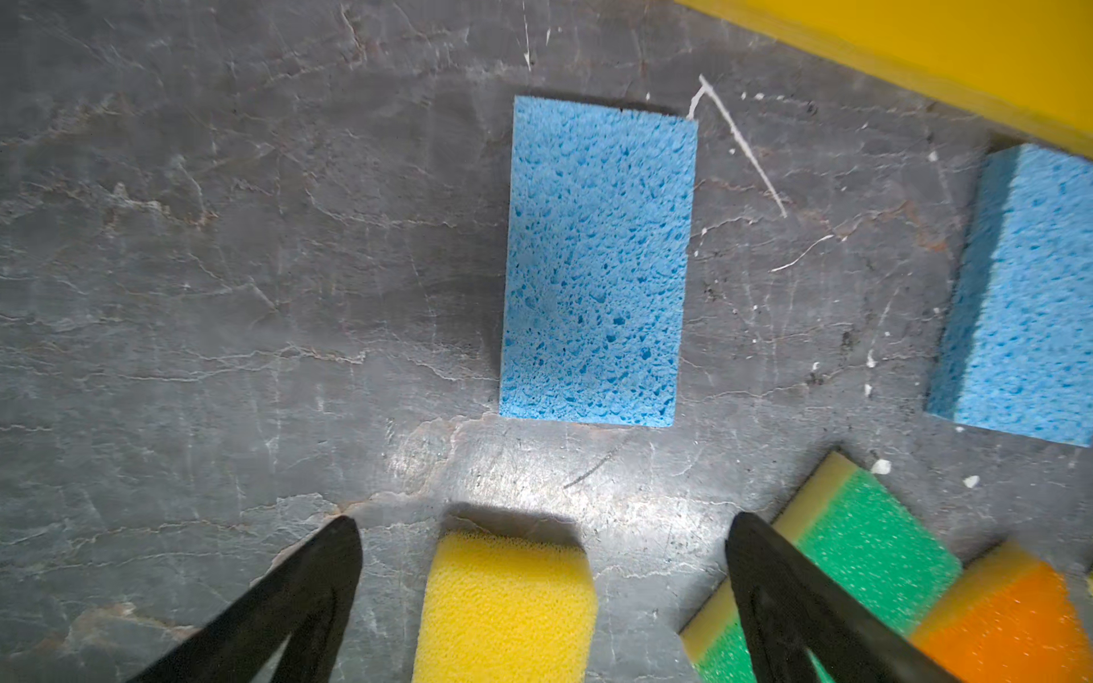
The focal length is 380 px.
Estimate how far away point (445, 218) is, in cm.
16.5
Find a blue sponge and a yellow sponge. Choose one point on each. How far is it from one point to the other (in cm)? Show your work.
Blue sponge: pixel (601, 197), depth ≈ 15.8 cm
Yellow sponge: pixel (510, 593), depth ≈ 15.3 cm
Offset in the image plane ≈ 15.4 cm
Depth offset = 15.8 − 15.3 = 0.5 cm
Distance = √(offset in the image plane² + depth offset²) = √(15.4² + 0.5²) = 15.4 cm
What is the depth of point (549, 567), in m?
0.162
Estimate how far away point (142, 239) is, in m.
0.155
